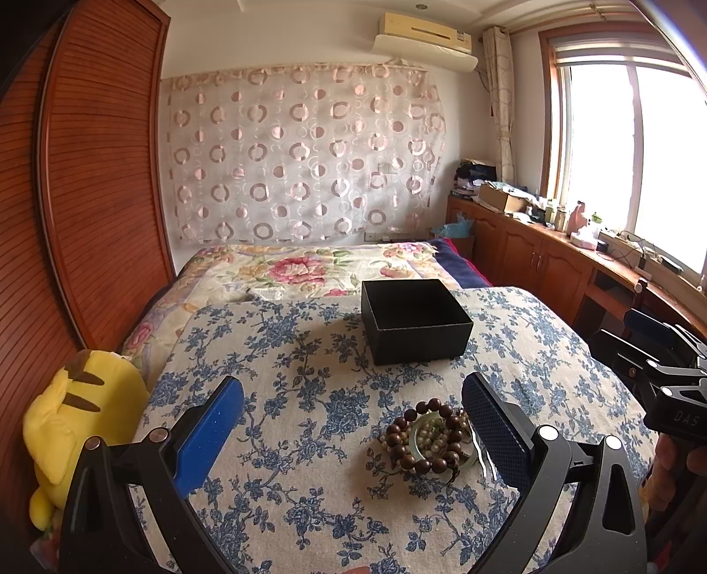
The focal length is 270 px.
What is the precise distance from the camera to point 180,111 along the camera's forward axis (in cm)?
141.8

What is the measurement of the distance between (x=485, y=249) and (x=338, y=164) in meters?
1.303

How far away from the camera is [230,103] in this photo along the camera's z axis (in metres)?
1.512

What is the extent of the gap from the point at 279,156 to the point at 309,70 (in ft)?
2.502

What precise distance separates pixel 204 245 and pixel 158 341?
1.646m

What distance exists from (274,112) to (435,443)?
7.237ft

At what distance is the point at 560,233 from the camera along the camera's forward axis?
1.289 metres

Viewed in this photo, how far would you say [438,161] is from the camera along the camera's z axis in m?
2.018

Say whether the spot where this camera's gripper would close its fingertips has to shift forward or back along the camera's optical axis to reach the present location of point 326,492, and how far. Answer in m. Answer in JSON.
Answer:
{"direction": "forward", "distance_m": 0.063}

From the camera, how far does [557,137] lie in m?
1.313

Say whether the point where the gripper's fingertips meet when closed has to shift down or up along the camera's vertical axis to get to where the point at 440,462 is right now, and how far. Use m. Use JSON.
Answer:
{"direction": "down", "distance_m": 0.100}

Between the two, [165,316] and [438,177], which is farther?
[438,177]

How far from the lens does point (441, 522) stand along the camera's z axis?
16.4 cm

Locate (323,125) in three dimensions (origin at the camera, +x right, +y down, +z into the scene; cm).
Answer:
(-22.8, -134.1, 175.7)

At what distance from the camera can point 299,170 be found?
1.911m

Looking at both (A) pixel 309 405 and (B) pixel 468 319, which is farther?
(B) pixel 468 319

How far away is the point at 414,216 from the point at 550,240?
123.3 centimetres

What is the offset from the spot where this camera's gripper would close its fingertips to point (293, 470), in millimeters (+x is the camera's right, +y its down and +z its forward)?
(-55, 121, 81)

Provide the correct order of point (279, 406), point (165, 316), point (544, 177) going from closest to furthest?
1. point (279, 406)
2. point (165, 316)
3. point (544, 177)

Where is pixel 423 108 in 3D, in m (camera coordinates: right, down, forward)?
(0.576, -1.581, 1.779)

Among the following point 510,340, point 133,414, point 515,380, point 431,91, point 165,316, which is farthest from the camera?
point 431,91

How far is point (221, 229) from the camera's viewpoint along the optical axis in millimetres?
1999

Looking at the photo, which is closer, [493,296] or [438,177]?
[493,296]

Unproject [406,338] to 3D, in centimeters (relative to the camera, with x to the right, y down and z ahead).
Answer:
(6.4, 4.6, 31.8)

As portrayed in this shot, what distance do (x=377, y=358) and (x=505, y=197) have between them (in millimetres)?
1757

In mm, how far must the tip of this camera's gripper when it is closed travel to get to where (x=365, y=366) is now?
212

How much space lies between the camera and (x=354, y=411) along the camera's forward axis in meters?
0.276
